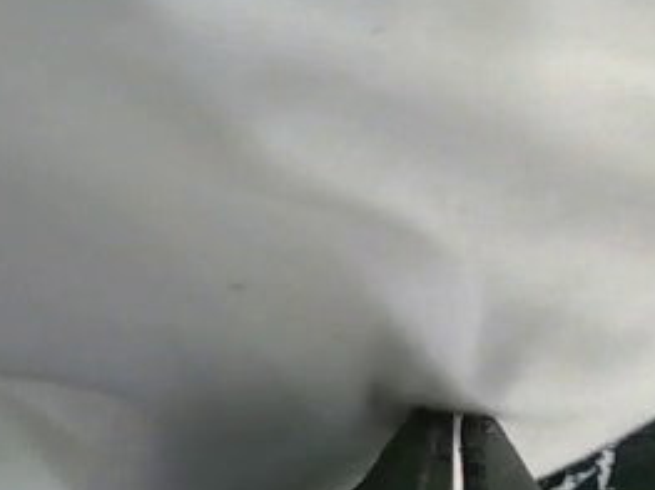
point (x=432, y=274) depth (from camera): 13.3 cm
point (x=252, y=83) depth (from camera): 11.9 cm
point (x=404, y=302) depth (from camera): 13.4 cm
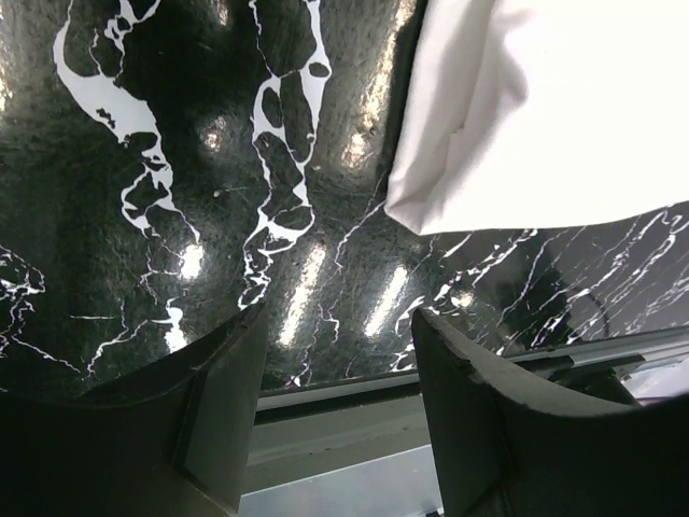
point (x=435, y=37) depth (from camera): 14.3 cm
point (x=144, y=480) depth (from camera): 6.4 cm
point (x=254, y=81) depth (from camera): 13.3 cm
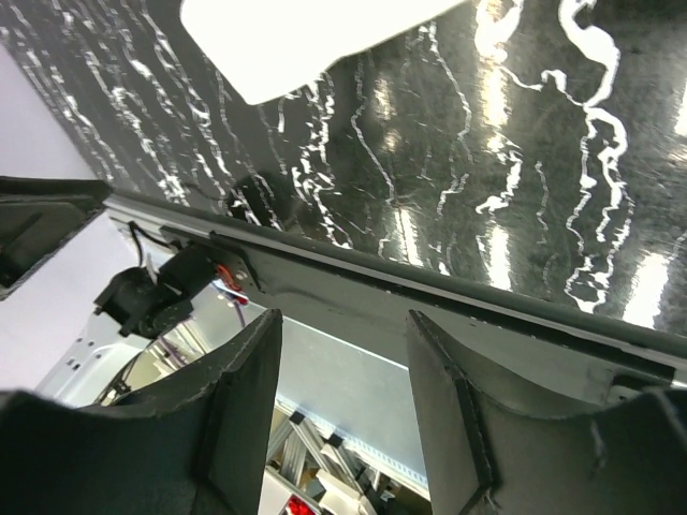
point (x=664, y=187) depth (from camera): 20.6 cm
point (x=321, y=172) depth (from camera): 35.1 cm
point (x=335, y=438) depth (from camera): 85.0 cm
